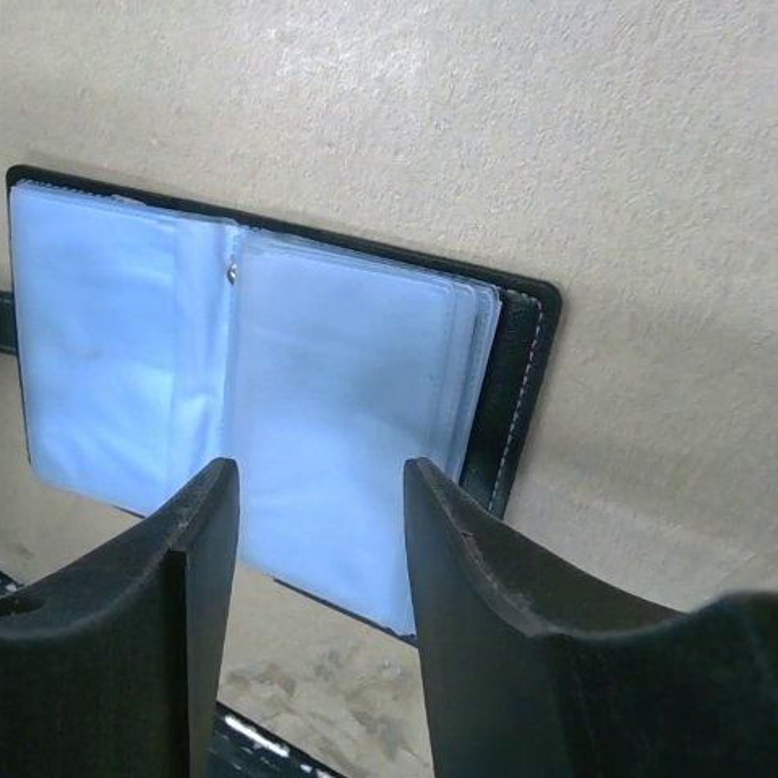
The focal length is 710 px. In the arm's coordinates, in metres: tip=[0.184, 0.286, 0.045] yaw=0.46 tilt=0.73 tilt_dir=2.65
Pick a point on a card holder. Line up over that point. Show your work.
Card holder: pixel (250, 341)
Where the gripper would land: (376, 429)
Error right in the picture ~ -0.035 m
Error up in the picture ~ 0.019 m
Picture right, in the arm's axes = (cos(yaw), sin(yaw)) = (cos(0.46), sin(0.46)) = (0.896, 0.444)
Picture up, in the arm's axes = (-sin(yaw), cos(yaw)) = (-0.444, 0.896)
Move = error right * picture right + error up * picture up = -0.035 * (0.896, 0.444) + 0.019 * (-0.444, 0.896) = (-0.040, 0.001) m
New position = tip + move = (0.184, 0.286) + (-0.040, 0.001) = (0.144, 0.287) m
Length of the move = sqrt((-0.040)**2 + 0.001**2) = 0.040 m
Already lined up (within 0.02 m)? 0.040 >= 0.02, so no
